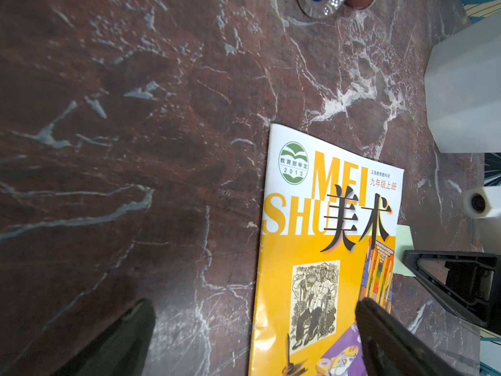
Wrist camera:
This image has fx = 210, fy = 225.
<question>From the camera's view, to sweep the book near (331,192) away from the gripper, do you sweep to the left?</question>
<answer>No.</answer>
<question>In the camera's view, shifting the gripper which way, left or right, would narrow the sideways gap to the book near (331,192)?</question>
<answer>Right.</answer>
